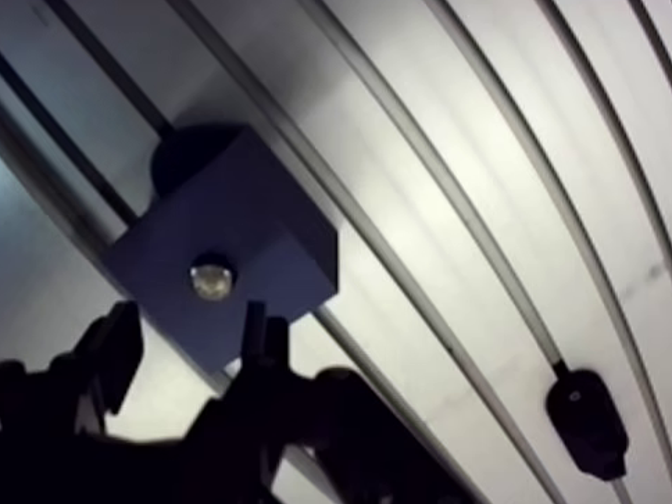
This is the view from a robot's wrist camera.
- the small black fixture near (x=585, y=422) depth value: 311 mm.
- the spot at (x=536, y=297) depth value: 298 mm.
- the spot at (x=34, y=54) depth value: 242 mm.
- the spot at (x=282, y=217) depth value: 212 mm.
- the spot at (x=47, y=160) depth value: 267 mm.
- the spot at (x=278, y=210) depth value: 212 mm.
